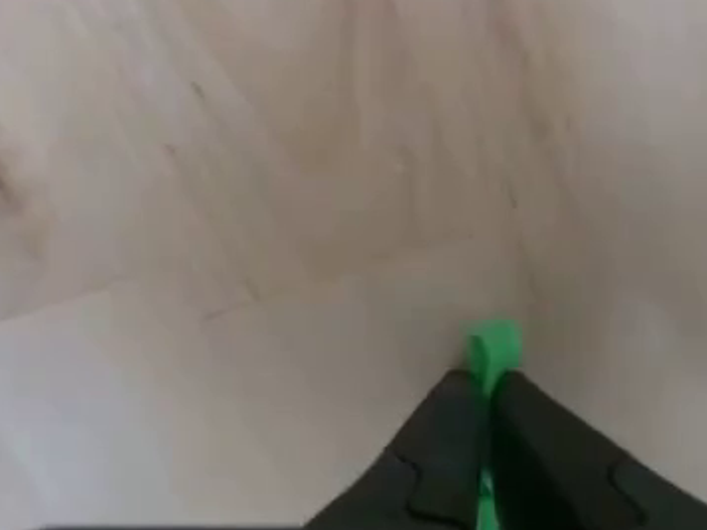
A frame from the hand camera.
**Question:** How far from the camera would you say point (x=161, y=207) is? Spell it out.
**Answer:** ten centimetres

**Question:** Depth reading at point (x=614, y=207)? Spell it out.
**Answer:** nine centimetres

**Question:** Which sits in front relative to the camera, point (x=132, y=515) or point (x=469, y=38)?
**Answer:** point (x=469, y=38)

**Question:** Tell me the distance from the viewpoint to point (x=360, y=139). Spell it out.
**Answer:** nine centimetres

